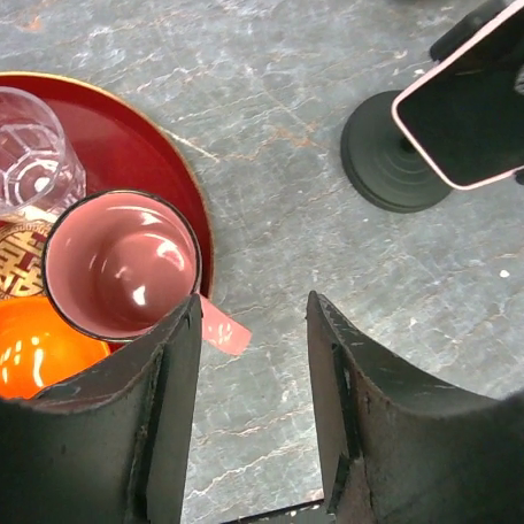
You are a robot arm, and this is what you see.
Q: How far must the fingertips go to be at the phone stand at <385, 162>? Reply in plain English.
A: The phone stand at <385, 162> is located 28.1 cm from the end effector's fingertips.
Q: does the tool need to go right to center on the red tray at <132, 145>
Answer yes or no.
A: No.
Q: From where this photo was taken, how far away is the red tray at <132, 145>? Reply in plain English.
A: The distance between the camera and the red tray at <132, 145> comes out to 37.8 cm.
